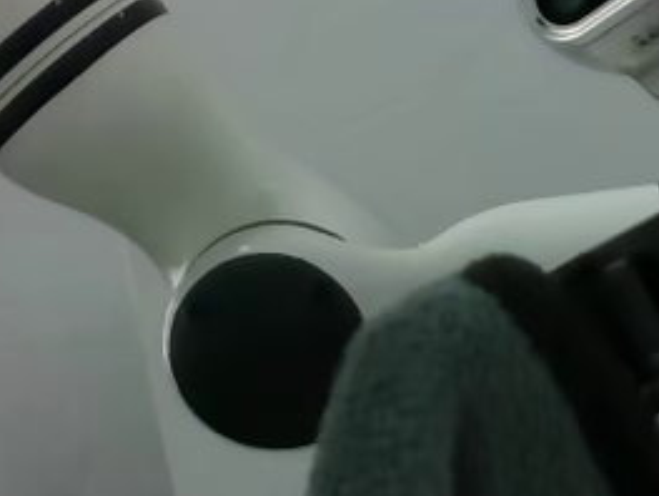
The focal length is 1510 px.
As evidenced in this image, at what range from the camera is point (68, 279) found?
159.2cm

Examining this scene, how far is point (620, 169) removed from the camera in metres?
0.70

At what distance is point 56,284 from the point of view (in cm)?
158.7

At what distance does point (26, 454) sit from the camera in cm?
156.9

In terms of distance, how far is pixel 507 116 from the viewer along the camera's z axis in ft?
2.36

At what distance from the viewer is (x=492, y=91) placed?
72.2cm

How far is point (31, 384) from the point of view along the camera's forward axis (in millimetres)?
1573

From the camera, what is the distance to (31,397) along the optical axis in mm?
1572

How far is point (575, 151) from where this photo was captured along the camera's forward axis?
0.71 m
